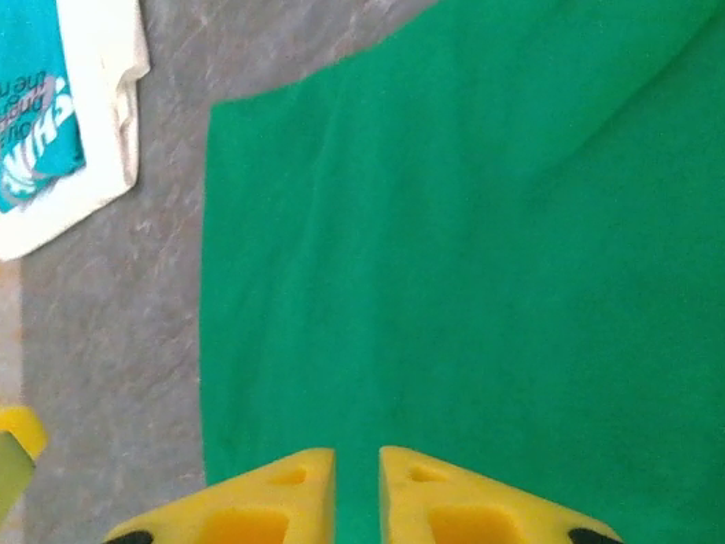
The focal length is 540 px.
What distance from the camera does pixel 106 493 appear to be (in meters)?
0.41

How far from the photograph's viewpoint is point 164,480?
0.34 meters

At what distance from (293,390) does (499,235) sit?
4.44 inches

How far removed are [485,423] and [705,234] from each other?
3.37 inches

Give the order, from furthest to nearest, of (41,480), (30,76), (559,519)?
1. (41,480)
2. (30,76)
3. (559,519)

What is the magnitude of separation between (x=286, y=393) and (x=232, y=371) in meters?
0.04

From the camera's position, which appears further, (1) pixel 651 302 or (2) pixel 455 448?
(2) pixel 455 448

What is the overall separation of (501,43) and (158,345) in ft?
0.92

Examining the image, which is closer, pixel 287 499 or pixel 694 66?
pixel 287 499

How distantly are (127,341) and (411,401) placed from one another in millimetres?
266

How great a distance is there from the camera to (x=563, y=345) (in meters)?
0.16

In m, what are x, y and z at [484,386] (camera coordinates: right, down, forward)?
(0.040, 0.038, 0.178)

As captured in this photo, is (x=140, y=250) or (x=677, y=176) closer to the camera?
(x=677, y=176)

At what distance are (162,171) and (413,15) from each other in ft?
0.68

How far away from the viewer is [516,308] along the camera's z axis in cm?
17.2

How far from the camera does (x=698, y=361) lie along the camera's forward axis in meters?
0.14

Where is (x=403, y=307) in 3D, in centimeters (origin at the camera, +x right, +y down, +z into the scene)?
(1.5, 1.3, 19.5)

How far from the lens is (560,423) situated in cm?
16.2

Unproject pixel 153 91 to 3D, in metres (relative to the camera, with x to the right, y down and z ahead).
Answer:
(-0.141, -0.121, 0.357)

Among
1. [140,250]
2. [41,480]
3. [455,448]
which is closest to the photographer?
[455,448]

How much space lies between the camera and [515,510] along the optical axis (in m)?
0.07

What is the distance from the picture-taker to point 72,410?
458 mm

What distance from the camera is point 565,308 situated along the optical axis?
0.16 meters
